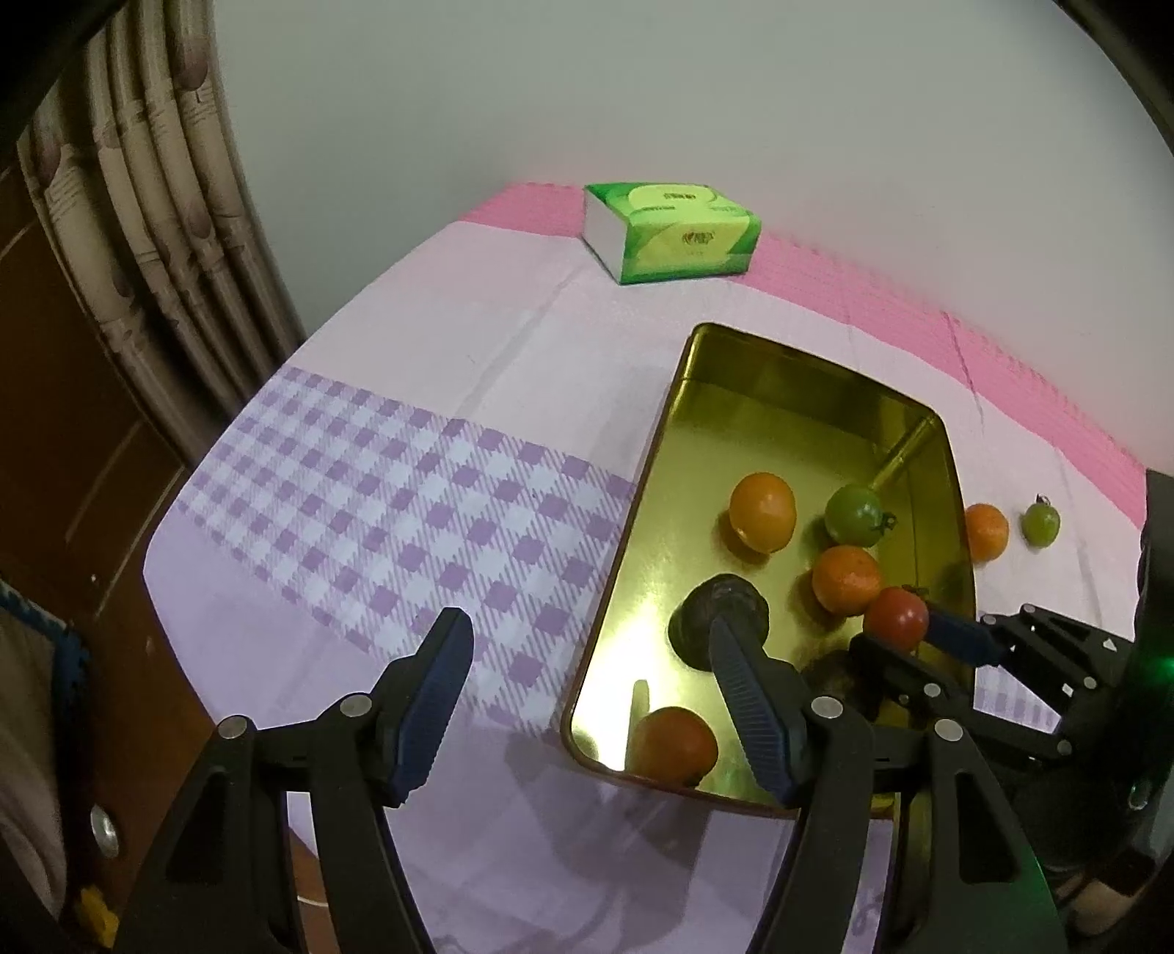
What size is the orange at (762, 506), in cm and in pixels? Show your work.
Real size ~ 3.9 cm
Opposite edges: (762, 472), (762, 553)
Apparent size = 553 - 472 = 81 px
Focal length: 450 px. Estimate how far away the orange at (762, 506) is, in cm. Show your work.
Depth = focal length * real size / apparent size = 450 * 3.9 / 81 = 21.7 cm
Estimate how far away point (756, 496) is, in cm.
20.2
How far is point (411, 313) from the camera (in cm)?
31.2
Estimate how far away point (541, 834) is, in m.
0.146
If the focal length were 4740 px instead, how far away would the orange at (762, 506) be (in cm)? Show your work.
Depth = focal length * real size / apparent size = 4740 * 3.9 / 81 = 228.2 cm
